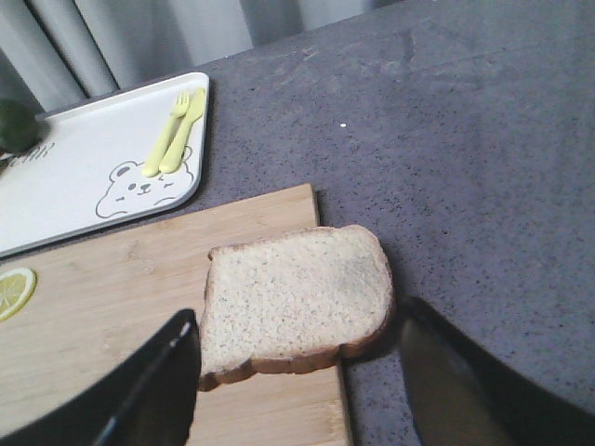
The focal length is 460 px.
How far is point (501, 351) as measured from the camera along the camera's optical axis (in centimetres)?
28.5

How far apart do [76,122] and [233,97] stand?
246mm

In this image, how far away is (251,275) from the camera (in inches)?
13.37

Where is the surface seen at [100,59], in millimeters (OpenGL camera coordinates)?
(-288, 227, -686)

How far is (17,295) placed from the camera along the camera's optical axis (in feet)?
1.384

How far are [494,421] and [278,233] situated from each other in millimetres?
321

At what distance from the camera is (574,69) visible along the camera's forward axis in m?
0.445

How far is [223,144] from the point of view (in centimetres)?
53.3

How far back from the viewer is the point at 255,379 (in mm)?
302

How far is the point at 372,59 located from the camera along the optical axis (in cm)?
56.7

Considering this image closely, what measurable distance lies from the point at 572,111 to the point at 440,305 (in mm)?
228

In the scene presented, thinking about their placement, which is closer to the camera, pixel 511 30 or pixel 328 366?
pixel 328 366

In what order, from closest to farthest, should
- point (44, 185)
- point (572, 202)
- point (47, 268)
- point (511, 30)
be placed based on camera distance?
point (572, 202) → point (47, 268) → point (511, 30) → point (44, 185)

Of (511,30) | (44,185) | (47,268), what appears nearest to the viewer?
(47,268)

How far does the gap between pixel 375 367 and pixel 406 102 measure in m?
0.294

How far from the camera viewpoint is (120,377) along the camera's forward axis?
0.266 feet

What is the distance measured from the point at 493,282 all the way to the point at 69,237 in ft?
1.361

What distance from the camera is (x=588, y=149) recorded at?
374 millimetres

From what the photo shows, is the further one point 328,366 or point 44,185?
point 44,185

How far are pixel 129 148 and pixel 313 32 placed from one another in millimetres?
310

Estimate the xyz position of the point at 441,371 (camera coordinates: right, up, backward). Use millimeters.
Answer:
(28, -30, -88)

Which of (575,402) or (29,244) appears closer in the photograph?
(575,402)

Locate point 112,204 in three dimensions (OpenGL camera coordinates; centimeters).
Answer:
(-20.0, 0.8, -50.7)
